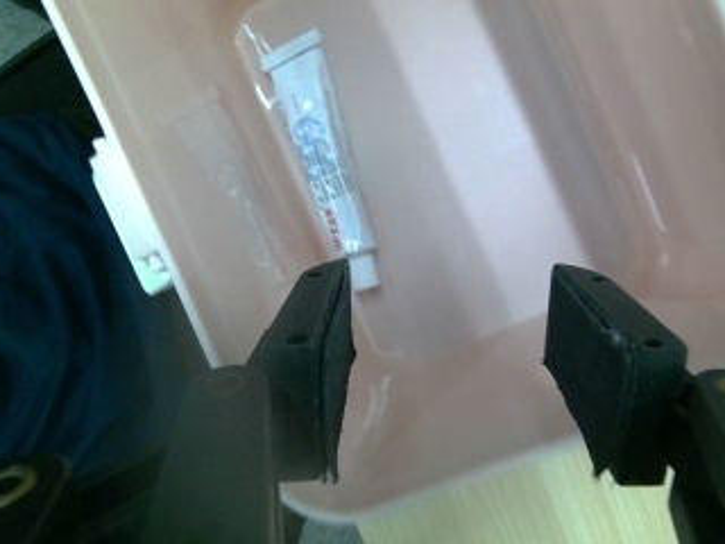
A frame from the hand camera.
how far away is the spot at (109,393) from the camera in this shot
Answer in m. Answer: 0.331
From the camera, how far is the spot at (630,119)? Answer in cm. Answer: 21.6
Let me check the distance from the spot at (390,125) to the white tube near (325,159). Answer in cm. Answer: 3.9
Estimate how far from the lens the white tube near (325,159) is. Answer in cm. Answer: 24.5
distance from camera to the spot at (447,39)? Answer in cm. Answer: 24.1
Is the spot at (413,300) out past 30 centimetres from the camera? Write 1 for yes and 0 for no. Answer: 0
